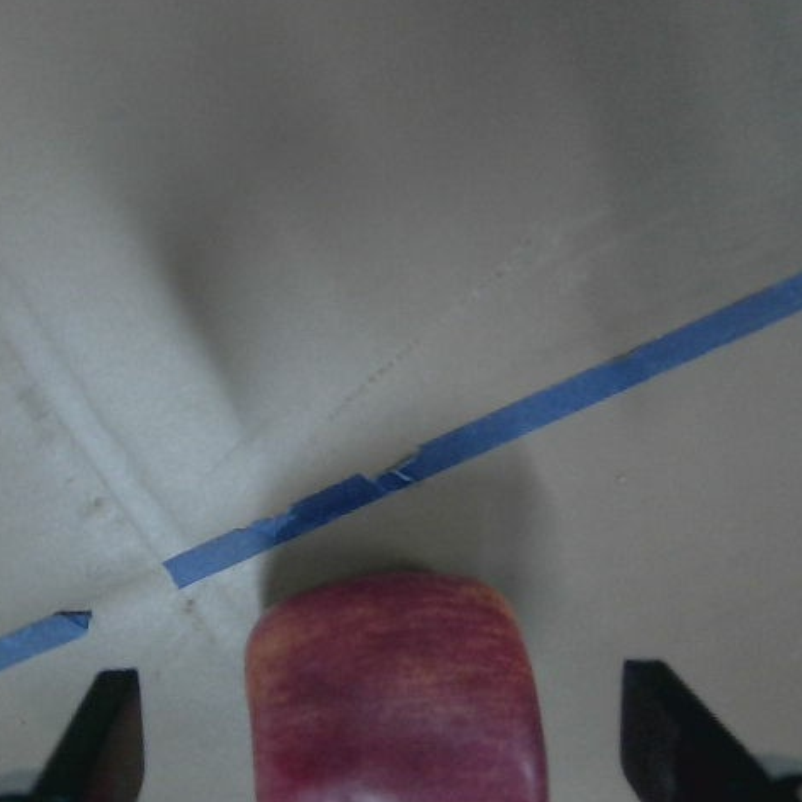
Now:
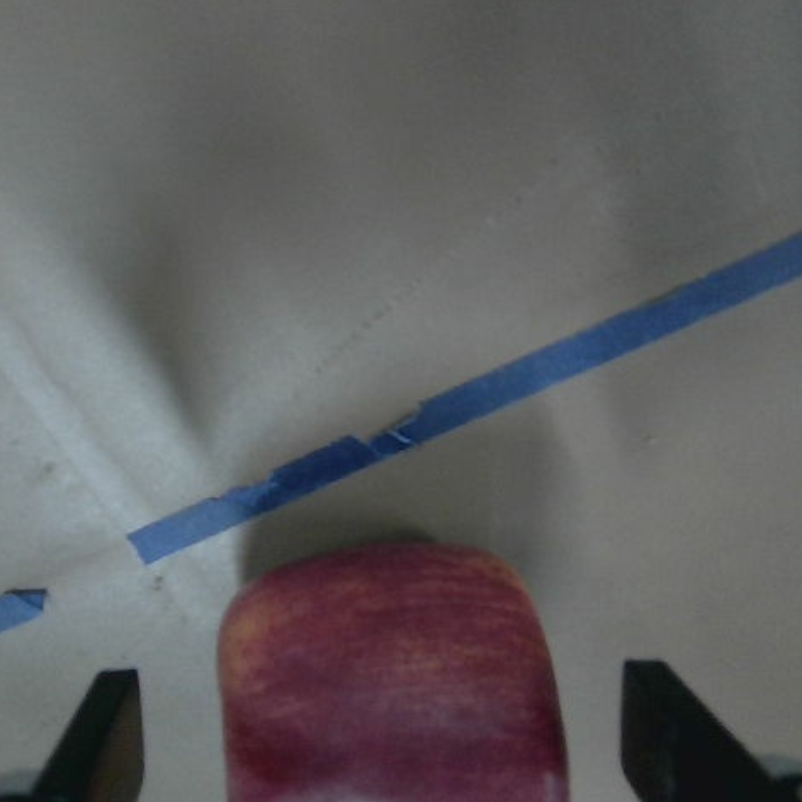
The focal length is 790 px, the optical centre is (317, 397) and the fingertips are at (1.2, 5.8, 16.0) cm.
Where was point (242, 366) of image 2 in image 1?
[265, 413]
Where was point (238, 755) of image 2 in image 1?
[265, 756]
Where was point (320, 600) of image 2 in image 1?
[334, 623]
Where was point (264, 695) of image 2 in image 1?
[286, 705]
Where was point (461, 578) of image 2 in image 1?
[456, 604]
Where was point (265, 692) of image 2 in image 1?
[288, 702]
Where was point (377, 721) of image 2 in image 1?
[383, 728]
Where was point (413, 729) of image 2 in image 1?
[414, 735]
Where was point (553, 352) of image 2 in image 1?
[532, 402]
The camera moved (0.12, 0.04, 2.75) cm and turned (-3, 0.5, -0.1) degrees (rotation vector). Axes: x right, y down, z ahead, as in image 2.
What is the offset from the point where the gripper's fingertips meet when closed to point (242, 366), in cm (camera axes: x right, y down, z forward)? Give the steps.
In image 1: (265, 413)
Lens distortion: small
Without the rotation = (265, 413) rotated by (3, -0.5, 0.1) degrees = (258, 372)
Shift in x = 258 − 242 = 16 px
Pixels from centre = 258 − 317 = -59 px
Depth = (focal length × move right − pixels from centre × move ahead) ÷ shift = (790 × 0.12 − (-59) × 2.75) ÷ 16 = (94.8 − (-162.25)) ÷ 16 = 257.05 ÷ 16 = 16.1 cm
Right of the camera = (x − centre x) × depth ÷ focal length = (242 − 317) × 16.1 ÷ 790 = -1.5 cm
Down from the camera = (y − centre y) × depth ÷ focal length = (366 − 397) × 16.1 ÷ 790 = -0.6 cm
Offset = (right, down, depth) − fingertips = (-1.5, -0.6, 16.1) − (1.2, 5.8, 16.0) = (-2.7, -6.4, 0.1) cm
Is that point where the fingertips would close? no
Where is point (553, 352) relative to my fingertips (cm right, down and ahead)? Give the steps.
In image 1: (532, 402)
Lens distortion: small
Without the rotation = (532, 402) rotated by (3, -0.5, 0.1) degrees = (525, 361)
Shift in x = 525 − 553 = -28 px
Pixels from centre = 525 − 317 = 208 px
Depth = (focal length × move right − pixels from centre × move ahead) ÷ shift = (790 × 0.12 − 208 × 2.75) ÷ (-28) = (94.8 − 572) ÷ (-28) = -477.2 ÷ (-28) = 17.0 cm
Right of the camera = (x − centre x) × depth ÷ focal length = (553 − 317) × 17.0 ÷ 790 = 5.1 cm
Down from the camera = (y − centre y) × depth ÷ focal length = (352 − 397) × 17.0 ÷ 790 = -1.0 cm
Offset = (right, down, depth) − fingertips = (5.1, -1.0, 17.0) − (1.2, 5.8, 16.0) = (3.9, -6.8, 1.0) cm
Is that point where the fingertips would close? no
